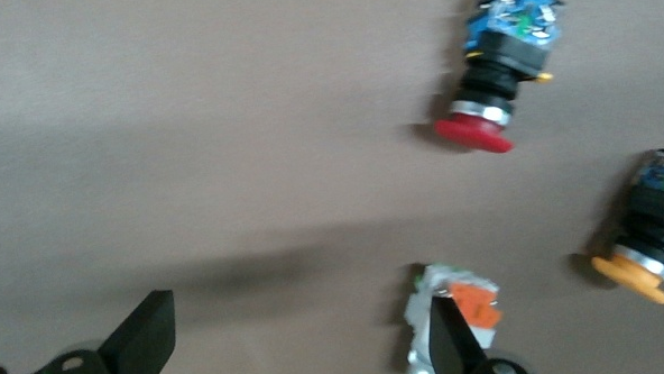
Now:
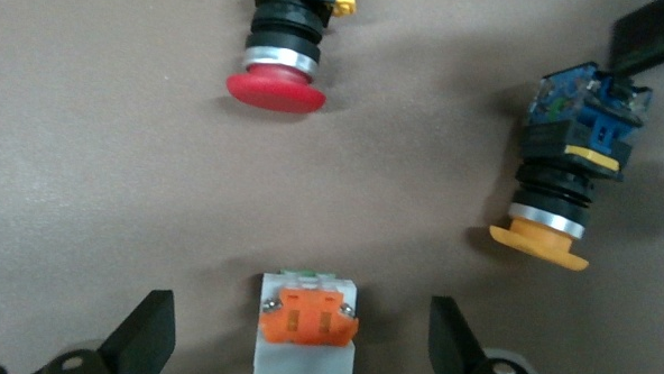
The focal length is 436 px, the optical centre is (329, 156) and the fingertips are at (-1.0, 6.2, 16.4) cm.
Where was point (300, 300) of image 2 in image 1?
[463, 292]
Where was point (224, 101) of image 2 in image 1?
[416, 128]
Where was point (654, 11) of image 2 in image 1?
out of view
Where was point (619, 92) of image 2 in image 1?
out of view
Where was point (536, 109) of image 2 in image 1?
[649, 174]
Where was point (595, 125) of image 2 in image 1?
out of view
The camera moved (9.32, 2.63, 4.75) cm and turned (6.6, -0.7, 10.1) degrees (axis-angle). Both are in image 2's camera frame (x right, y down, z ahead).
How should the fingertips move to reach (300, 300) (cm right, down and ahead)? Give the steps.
In image 1: (463, 292)
Lens distortion: small
Corrected for the turn = (463, 292) rotated by (-6.6, 0.7, -10.1) degrees = (502, 322)
Parallax in x = 502 - 300 = 202 px
Pixels from centre = 502 - 329 = 173 px
Depth = (focal length × move right - pixels from centre × move ahead) / parallax = (436 × 9.32 - 173 × 4.75) / 202 = (4063.52 - 821.75) / 202 = 3241.77 / 202 = 16.0 cm
Right of the camera = (x - centre x) × depth / focal length = (300 - 329) × 16.0 / 436 = -1.1 cm
Down from the camera = (y - centre y) × depth / focal length = (300 - 156) × 16.0 / 436 = 5.3 cm
From the fingertips = (right, down, depth) - fingertips = (-1.1, 5.3, 16.0) - (-1.0, 6.2, 16.4) = (-0.1, -0.9, -0.4) cm
Between the fingers? yes
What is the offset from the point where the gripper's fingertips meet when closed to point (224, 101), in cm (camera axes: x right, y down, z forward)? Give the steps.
In image 1: (416, 128)
Lens distortion: small
Corrected for the turn = (416, 128) rotated by (-6.6, 0.7, -10.1) degrees = (419, 163)
Parallax in x = 419 - 224 = 195 px
Pixels from centre = 419 - 329 = 90 px
Depth = (focal length × move right - pixels from centre × move ahead) / parallax = (436 × 9.32 - 90 × 4.75) / 195 = (4063.52 - 427.5) / 195 = 3636.02 / 195 = 18.6 cm
Right of the camera = (x - centre x) × depth / focal length = (224 - 329) × 18.6 / 436 = -4.5 cm
Down from the camera = (y - centre y) × depth / focal length = (101 - 156) × 18.6 / 436 = -2.3 cm
From the fingertips = (right, down, depth) - fingertips = (-4.5, -2.3, 18.6) - (-1.0, 6.2, 16.4) = (-3.5, -8.5, 2.2) cm
Between the fingers? no
